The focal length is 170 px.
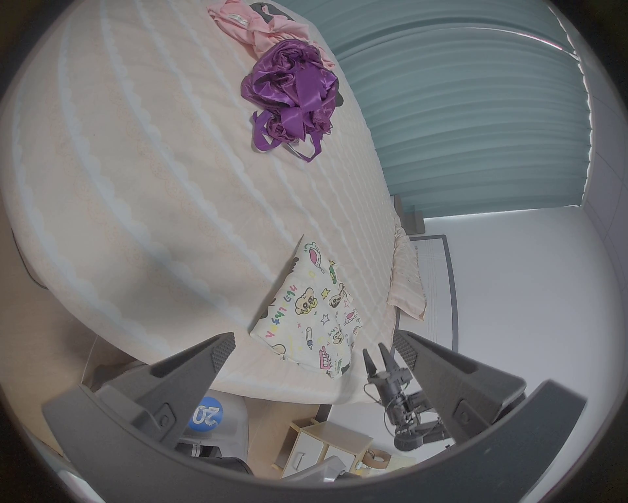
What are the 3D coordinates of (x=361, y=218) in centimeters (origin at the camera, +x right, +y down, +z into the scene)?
(18.3, -12.4, 62.1)

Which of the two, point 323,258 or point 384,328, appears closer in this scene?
point 323,258

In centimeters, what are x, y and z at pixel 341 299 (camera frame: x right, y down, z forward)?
(6.1, 10.4, 35.6)

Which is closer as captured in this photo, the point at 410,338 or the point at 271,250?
the point at 410,338

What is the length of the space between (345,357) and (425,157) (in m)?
1.64

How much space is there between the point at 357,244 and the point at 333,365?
370mm

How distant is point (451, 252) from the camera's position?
1259mm

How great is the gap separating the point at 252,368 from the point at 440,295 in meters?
1.37

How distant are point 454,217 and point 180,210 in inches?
84.71

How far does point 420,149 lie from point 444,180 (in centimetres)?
39.2

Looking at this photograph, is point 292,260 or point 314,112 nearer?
point 292,260

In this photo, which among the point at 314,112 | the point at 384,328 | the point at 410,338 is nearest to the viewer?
the point at 410,338

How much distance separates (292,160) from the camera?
0.31 meters

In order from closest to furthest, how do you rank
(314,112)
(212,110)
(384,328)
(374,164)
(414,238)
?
(212,110) → (314,112) → (384,328) → (374,164) → (414,238)

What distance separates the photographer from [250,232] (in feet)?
0.75

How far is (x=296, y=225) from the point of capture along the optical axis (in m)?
0.31

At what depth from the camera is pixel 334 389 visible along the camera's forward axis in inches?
15.20

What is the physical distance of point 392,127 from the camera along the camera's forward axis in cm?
112.4

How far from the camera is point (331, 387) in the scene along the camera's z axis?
0.37 m

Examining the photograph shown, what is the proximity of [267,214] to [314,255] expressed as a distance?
10.6cm

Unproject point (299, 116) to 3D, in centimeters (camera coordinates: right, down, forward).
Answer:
(-2.4, -23.9, 25.0)

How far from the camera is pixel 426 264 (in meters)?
1.32

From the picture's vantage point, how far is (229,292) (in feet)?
0.64
